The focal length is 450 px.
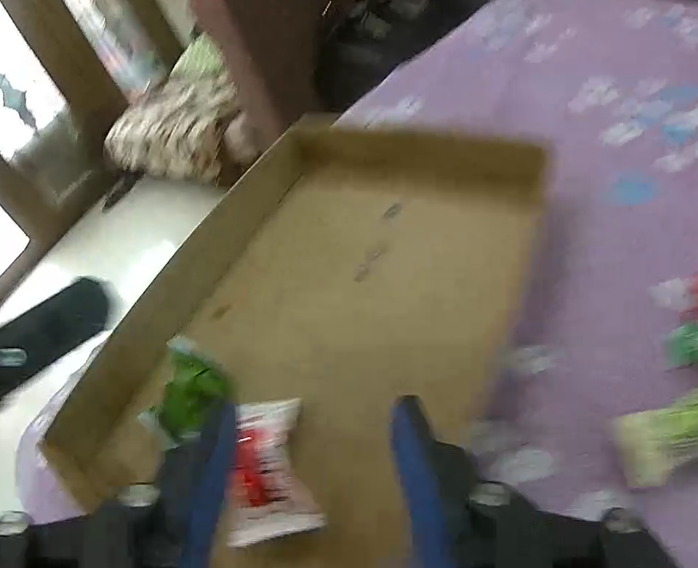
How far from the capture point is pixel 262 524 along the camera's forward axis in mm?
178

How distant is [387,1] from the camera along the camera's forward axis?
1.233 meters

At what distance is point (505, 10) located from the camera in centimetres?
50.6

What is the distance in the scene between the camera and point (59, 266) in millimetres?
2148

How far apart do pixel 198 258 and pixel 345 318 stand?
0.108 m

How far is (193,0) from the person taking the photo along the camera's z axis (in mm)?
1054

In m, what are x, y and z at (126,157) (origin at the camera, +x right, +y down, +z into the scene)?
(-1.170, -0.681, 2.125)

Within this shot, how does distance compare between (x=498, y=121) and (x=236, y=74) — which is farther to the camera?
(x=236, y=74)

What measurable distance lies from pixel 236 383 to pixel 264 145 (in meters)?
1.299

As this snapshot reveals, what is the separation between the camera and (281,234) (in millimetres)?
318

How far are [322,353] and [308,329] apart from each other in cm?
1.9

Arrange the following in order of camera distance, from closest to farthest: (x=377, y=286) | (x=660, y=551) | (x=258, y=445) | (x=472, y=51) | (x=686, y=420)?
(x=660, y=551), (x=686, y=420), (x=258, y=445), (x=377, y=286), (x=472, y=51)

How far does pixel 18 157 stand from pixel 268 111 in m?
1.962

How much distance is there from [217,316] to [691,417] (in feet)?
0.898

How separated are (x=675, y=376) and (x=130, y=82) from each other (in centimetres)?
321.1

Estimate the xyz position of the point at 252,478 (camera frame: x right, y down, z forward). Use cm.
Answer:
(-4.3, 9.0, 19.1)

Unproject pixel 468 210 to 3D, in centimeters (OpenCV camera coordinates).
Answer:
(7.5, -4.6, 27.5)

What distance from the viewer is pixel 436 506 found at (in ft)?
0.244

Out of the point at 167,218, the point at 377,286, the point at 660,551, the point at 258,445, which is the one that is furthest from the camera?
the point at 167,218

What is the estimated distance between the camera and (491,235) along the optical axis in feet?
0.847

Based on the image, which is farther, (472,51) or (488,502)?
(472,51)

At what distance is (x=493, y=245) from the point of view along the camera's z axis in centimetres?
25.4
